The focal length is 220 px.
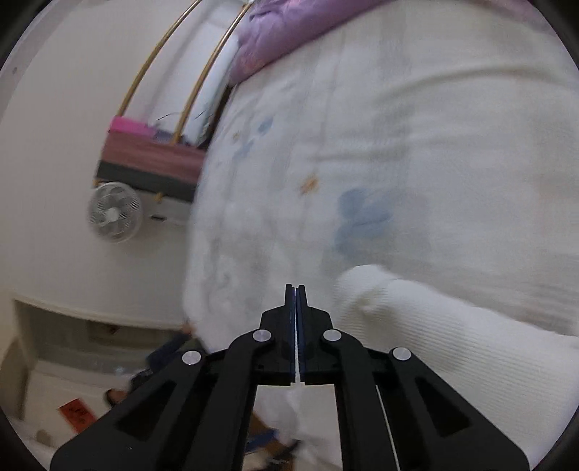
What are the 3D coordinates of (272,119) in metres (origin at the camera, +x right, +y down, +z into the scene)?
(-0.046, -0.258, 0.445)

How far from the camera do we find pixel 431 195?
178 mm

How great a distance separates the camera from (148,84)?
1.14 m

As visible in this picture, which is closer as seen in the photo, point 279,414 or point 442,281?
point 442,281

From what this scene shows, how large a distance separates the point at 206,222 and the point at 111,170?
804mm

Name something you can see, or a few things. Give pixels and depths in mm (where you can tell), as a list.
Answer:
- garment (434, 326)
- bedspread (362, 145): 251 mm
- purple quilt (275, 40)
- white fan (114, 212): 937 mm

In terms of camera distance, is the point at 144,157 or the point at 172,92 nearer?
the point at 144,157

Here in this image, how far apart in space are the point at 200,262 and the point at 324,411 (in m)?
0.54

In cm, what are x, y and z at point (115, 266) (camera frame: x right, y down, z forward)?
(-121.1, 21.8, 113.9)

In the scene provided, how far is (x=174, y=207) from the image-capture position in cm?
129.8

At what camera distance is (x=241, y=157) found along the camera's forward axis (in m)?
0.53

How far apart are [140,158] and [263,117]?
35.31 inches

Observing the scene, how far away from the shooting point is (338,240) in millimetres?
258

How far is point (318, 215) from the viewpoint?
0.29 meters

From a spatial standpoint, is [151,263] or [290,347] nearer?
[290,347]

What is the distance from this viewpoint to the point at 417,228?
0.19m

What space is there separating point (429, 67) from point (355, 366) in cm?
31.4

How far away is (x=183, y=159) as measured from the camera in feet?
3.64
